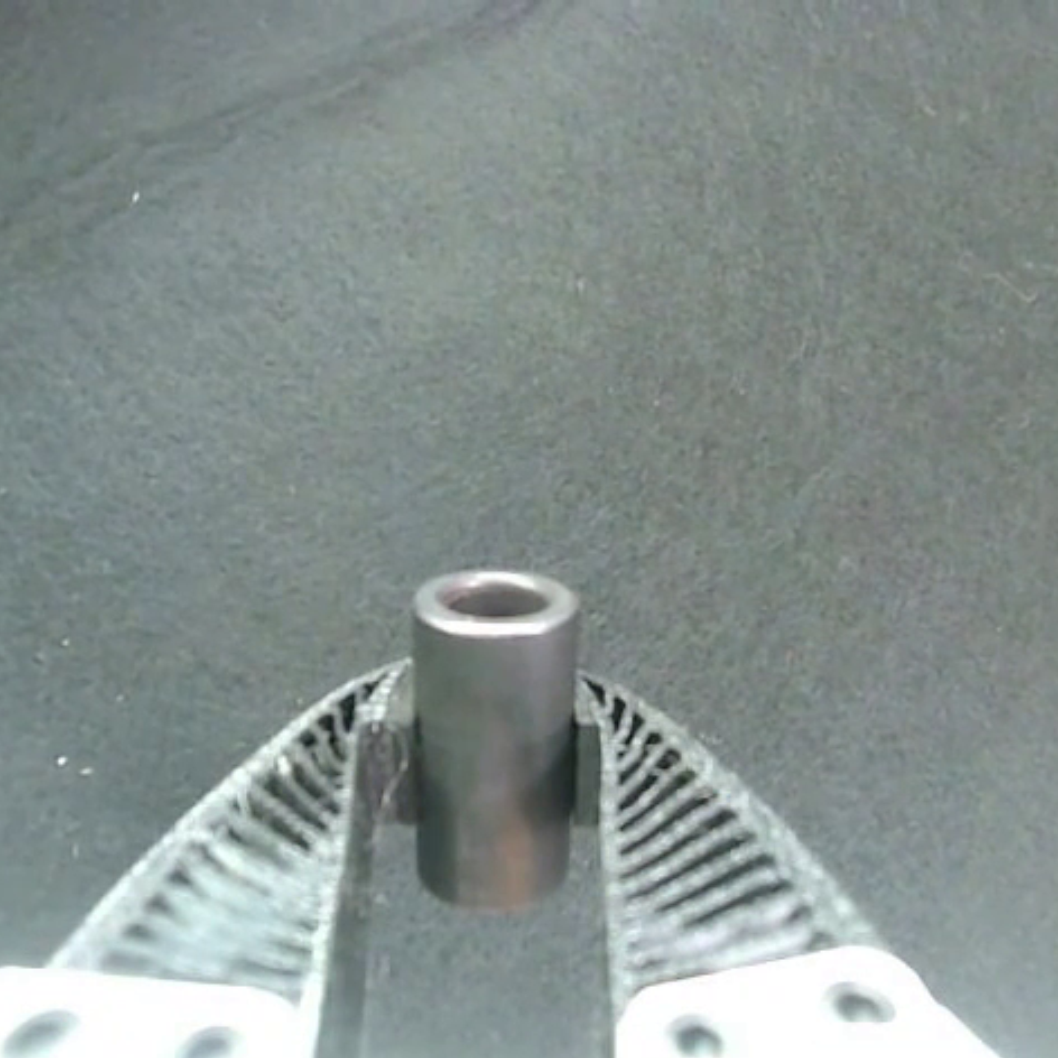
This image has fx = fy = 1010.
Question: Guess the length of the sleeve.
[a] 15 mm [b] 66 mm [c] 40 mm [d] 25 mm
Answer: c

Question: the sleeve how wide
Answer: 19 mm.

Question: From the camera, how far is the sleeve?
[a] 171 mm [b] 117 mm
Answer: b

